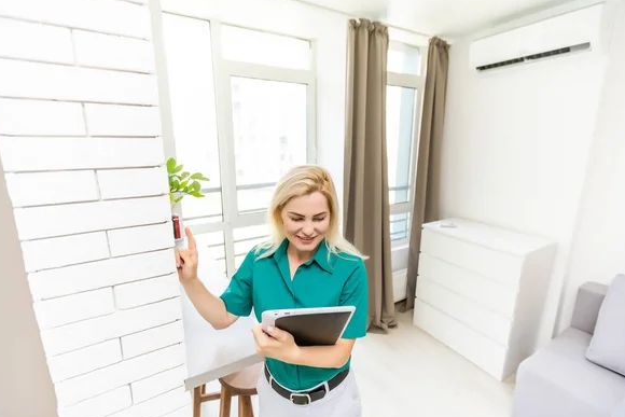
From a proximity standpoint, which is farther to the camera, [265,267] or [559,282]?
[559,282]

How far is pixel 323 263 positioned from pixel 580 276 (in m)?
2.07

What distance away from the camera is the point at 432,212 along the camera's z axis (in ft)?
8.80

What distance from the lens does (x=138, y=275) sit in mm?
551

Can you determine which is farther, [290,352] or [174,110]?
[174,110]

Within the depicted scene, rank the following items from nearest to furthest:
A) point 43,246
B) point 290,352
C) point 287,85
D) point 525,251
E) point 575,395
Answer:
point 43,246 → point 290,352 → point 575,395 → point 525,251 → point 287,85

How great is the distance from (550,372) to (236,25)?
275 centimetres

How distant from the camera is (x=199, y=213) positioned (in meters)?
2.10

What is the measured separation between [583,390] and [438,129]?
1912 millimetres

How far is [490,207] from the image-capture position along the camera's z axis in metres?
2.35

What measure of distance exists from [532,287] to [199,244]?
2228 mm

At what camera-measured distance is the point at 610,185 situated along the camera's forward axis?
178 cm

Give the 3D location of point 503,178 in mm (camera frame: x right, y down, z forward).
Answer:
(1454, -230, 2247)

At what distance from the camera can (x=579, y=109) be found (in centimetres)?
183

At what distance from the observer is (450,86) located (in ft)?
8.27

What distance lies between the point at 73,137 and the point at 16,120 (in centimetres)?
7

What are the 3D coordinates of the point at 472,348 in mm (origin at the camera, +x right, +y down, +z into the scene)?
(1150, 1008, 2125)

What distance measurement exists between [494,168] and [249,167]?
74.5 inches

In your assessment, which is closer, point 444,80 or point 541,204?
point 541,204

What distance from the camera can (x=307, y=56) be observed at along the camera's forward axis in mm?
2316

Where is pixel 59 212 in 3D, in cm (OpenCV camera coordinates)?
(-41, 1, 47)

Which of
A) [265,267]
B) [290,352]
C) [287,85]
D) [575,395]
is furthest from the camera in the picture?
[287,85]

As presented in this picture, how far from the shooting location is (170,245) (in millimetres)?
577
